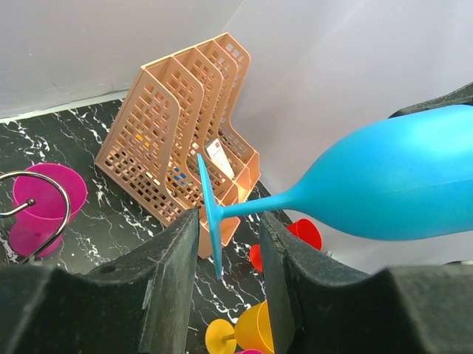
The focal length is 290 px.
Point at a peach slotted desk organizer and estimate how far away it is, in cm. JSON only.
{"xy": [185, 96], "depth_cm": 53.0}
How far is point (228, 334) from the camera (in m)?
0.589
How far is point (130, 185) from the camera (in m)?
0.612
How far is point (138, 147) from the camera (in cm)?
53.7
